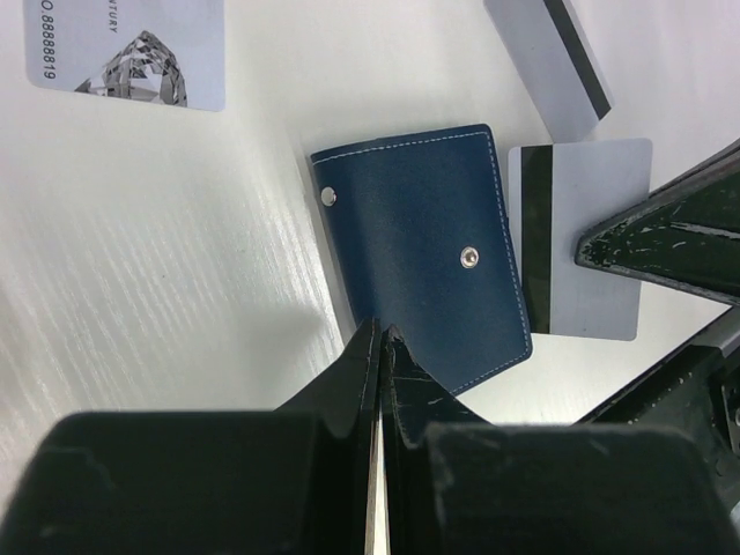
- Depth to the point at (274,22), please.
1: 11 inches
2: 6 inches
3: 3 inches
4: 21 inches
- 2
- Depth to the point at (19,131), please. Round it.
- 5 inches
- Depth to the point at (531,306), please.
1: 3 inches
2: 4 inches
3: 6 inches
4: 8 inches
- 4
